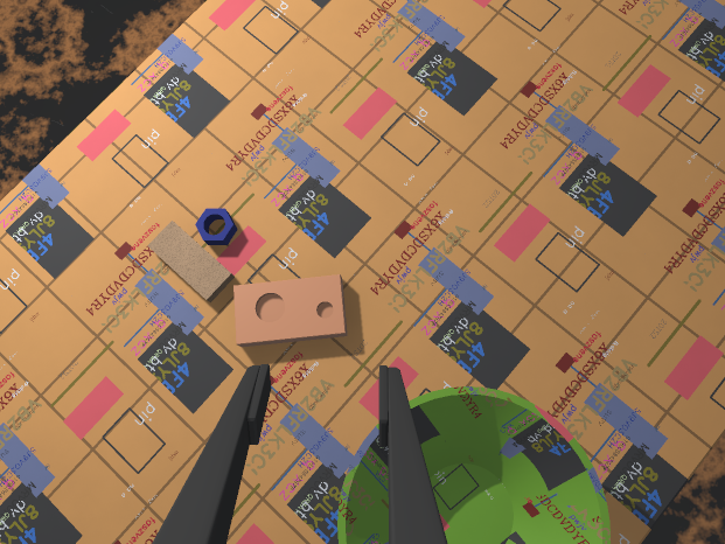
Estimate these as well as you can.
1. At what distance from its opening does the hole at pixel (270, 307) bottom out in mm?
4
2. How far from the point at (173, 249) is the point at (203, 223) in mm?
30
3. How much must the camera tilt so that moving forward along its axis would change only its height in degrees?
14
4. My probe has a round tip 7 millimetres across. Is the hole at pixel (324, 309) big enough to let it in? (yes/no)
yes
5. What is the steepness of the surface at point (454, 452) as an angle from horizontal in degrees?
47
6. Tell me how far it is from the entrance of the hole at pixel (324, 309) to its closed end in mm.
4
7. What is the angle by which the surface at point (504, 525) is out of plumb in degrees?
90
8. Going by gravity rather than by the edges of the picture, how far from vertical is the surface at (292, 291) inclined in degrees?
90
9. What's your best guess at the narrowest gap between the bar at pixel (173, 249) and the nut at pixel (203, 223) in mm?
4
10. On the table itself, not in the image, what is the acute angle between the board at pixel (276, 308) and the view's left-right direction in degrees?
5
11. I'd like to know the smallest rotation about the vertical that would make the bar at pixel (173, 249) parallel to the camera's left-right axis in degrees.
42
